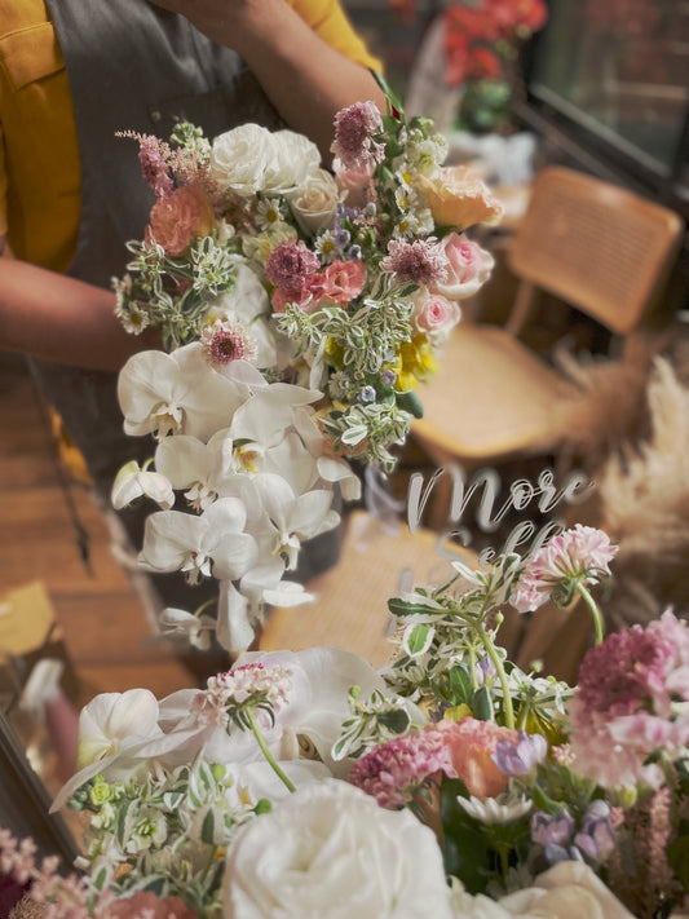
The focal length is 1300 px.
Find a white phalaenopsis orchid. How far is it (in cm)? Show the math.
Location: (176, 394)
Edges: (118, 388), (243, 400)
Size in pixels = sqrt((243 - 118)^2 + (400 - 388)^2) = 126 px
Physical size ≈ 9.9 cm
Depth = focal length * physical size / size in pixels = 1300 * 9.9 / 126 = 102.1 cm
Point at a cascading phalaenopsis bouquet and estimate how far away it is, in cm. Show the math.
Location: (285, 339)
Edges: (180, 630), (370, 102)
Size in pixels = sqrt((370 - 180)^2 + (630 - 102)^2) = 561 px
Physical size ≈ 44.3 cm
Depth = focal length * physical size / size in pixels = 1300 * 44.3 / 561 = 102.7 cm
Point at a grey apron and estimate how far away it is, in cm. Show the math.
Location: (116, 197)
Edges: (137, 0), (163, 600)
Size in pixels = sqrt((163 - 137)^2 + (600 - 0)^2) = 601 px
Physical size ≈ 51.8 cm
Depth = focal length * physical size / size in pixels = 1300 * 51.8 / 601 = 112.0 cm
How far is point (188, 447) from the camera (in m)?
1.02
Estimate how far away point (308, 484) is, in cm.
104.4
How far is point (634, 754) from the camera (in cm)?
79.9
